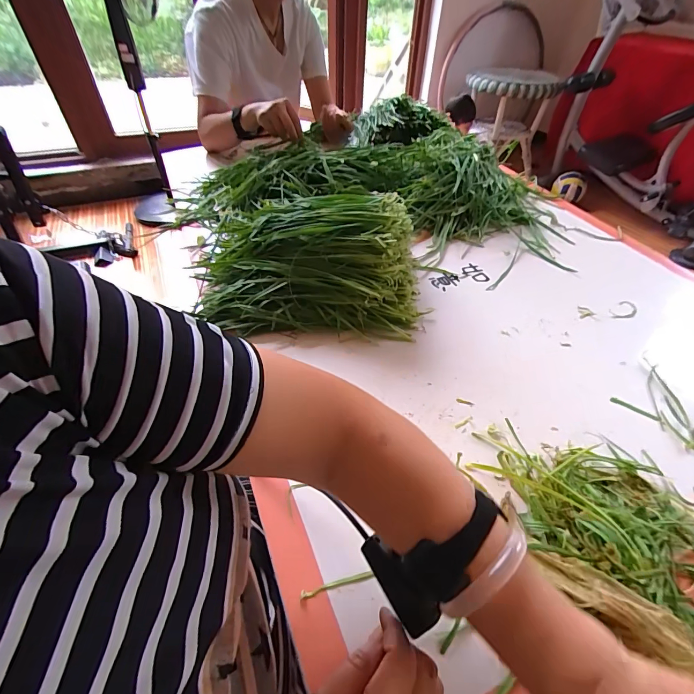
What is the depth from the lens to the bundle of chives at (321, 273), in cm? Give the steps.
Edges: (198, 264), (415, 269)
True size across the line of sight: about 31.0 cm
Apparent size = sqrt((415 - 198)^2 + (269 - 264)^2) = 217 px
Focal length: about 370 px
Depth = focal length * true size / apparent size = 370 * 31.0 / 217 = 52.9 cm
